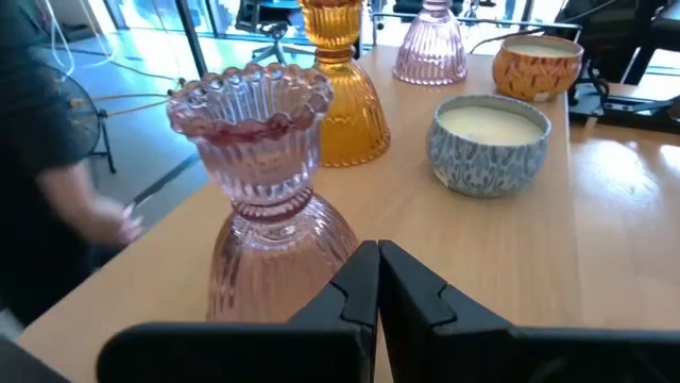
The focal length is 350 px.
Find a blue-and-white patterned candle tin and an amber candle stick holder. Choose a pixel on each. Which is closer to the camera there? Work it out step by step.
Blue-and-white patterned candle tin: at (487, 169), depth ≈ 16.7 cm
Amber candle stick holder: at (355, 133), depth ≈ 21.2 cm
Depths: 16.7 < 21.2
Answer: blue-and-white patterned candle tin
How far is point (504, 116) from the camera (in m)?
0.20
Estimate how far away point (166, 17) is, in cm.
347.8
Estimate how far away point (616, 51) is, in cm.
49.1
